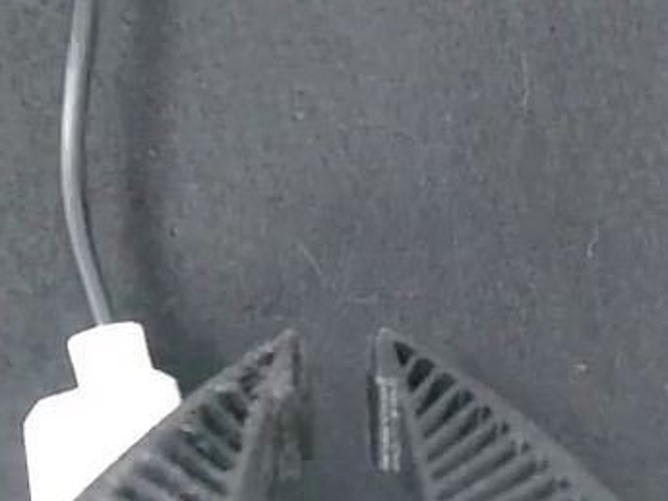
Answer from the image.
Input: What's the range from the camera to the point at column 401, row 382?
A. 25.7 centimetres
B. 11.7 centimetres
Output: B.
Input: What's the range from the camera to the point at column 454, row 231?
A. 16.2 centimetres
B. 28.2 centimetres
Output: A.
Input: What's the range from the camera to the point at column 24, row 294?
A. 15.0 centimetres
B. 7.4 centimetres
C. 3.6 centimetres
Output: A.
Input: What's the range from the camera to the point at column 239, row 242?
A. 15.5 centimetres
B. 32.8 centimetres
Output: A.
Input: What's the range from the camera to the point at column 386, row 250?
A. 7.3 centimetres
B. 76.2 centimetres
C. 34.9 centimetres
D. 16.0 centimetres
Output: D.
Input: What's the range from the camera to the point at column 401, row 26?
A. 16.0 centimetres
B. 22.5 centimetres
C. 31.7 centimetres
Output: A.
